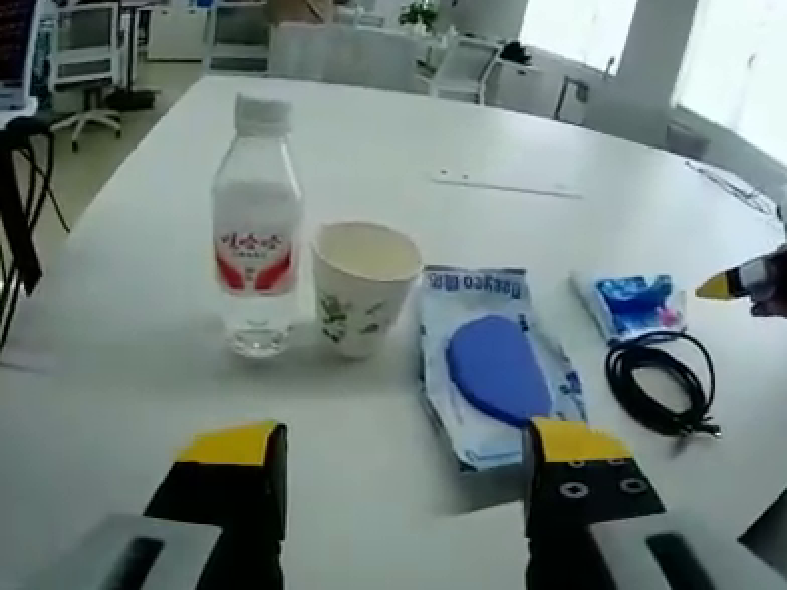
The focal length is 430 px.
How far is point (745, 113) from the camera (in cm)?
203.6
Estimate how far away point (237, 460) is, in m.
0.084
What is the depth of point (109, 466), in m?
0.175
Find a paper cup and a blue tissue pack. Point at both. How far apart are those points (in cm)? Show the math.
Paper cup: pixel (364, 259), depth ~ 29.7 cm
Blue tissue pack: pixel (494, 374), depth ~ 29.8 cm
Gap across the image ~ 12.7 cm
Depth gap = 29.8 - 29.7 = 0.1 cm
Total distance = sqrt(gap across the image**2 + depth gap**2) = sqrt(12.7**2 + 0.1**2) = 12.7 cm
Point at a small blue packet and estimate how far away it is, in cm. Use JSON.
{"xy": [458, 296], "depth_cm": 37.0}
